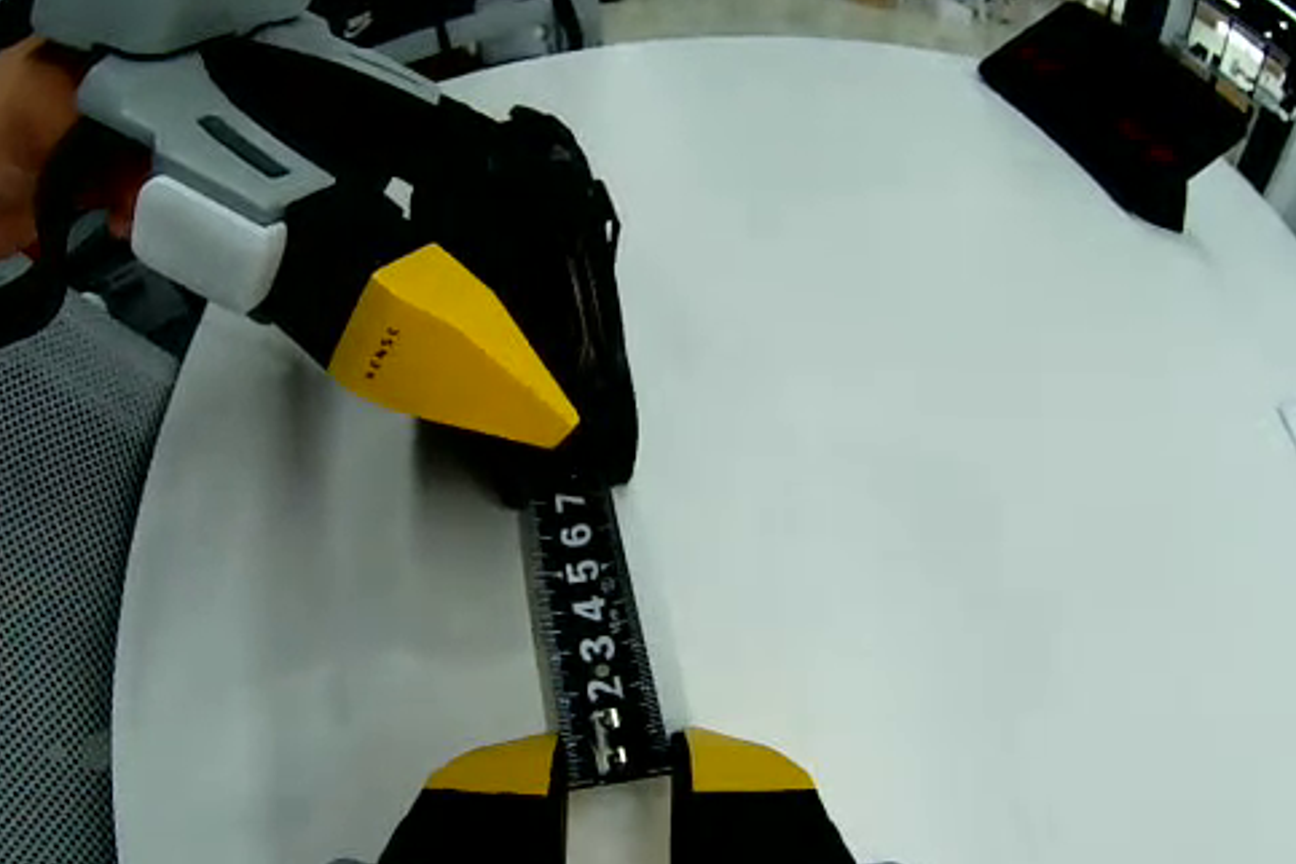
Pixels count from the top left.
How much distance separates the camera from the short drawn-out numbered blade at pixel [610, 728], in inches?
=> 4.2 inches.
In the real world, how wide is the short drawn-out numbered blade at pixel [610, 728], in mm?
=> 22 millimetres.
